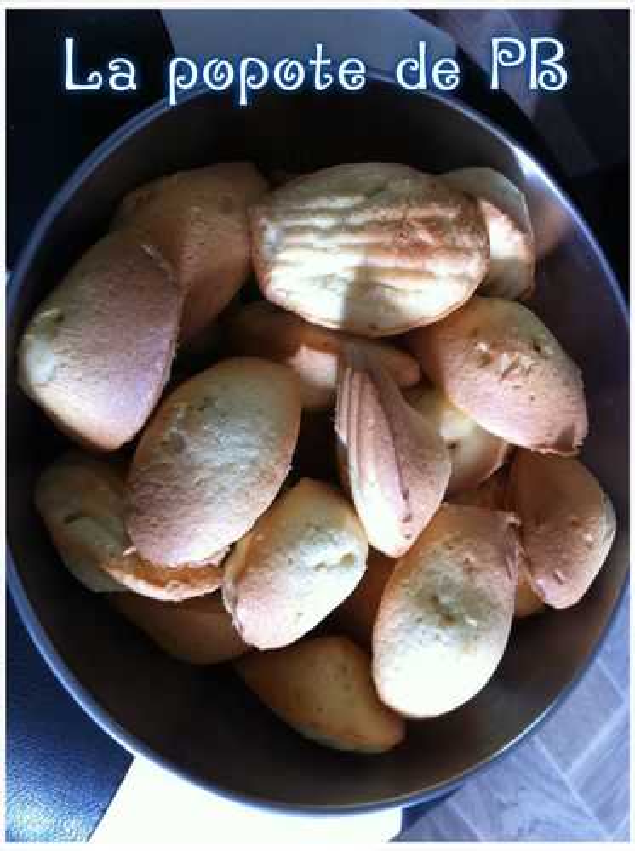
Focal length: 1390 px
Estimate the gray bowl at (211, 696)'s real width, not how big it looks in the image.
Approximately 0.233m.
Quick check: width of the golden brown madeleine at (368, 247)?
That'd be about 0.054m.
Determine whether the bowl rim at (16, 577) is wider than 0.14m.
yes
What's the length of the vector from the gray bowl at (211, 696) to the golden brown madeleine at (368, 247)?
About 0.157m apart.
